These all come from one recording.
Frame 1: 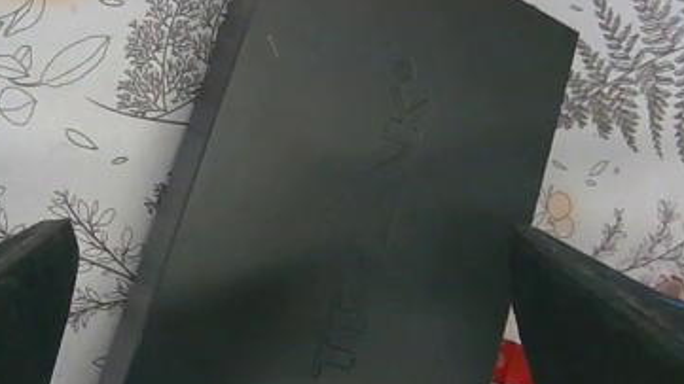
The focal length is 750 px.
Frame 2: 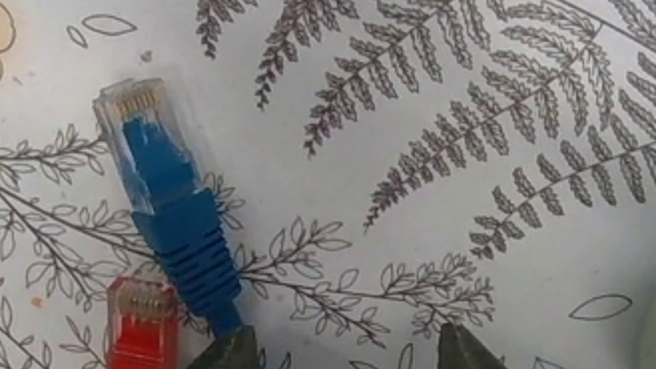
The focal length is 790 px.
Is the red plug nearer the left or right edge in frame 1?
right
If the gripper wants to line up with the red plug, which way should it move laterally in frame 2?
left
